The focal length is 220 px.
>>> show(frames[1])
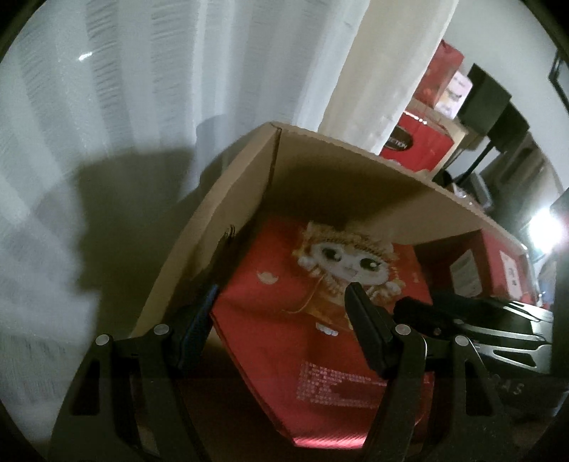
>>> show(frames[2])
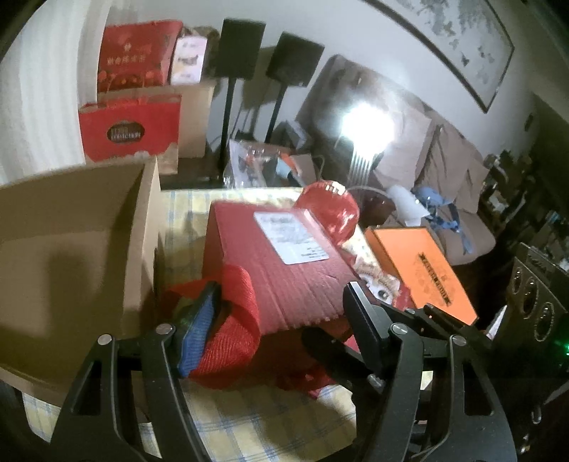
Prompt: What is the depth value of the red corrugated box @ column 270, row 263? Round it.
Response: 13 centimeters.

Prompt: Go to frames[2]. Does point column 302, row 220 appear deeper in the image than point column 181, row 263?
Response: No.

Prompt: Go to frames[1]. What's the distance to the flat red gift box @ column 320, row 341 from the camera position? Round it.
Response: 11 centimeters.

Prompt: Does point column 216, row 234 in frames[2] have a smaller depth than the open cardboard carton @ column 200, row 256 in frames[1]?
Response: No.

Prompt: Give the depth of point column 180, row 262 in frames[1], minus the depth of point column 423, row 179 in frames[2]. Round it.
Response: -107 centimeters.

